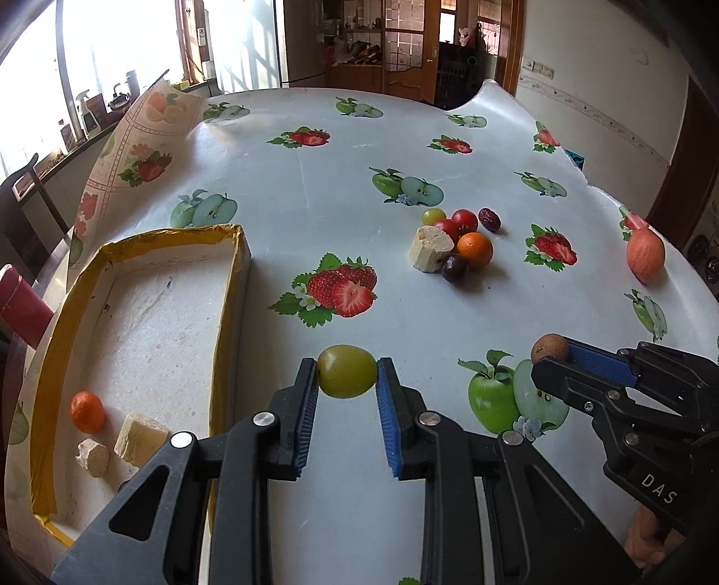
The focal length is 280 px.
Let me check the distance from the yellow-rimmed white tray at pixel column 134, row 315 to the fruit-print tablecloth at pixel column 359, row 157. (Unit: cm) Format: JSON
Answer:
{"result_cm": 33.6}
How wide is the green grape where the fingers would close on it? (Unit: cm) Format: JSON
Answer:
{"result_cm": 2.5}
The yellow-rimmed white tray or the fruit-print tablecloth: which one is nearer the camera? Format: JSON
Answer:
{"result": "yellow-rimmed white tray"}
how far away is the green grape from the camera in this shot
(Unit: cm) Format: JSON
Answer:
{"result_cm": 11.0}
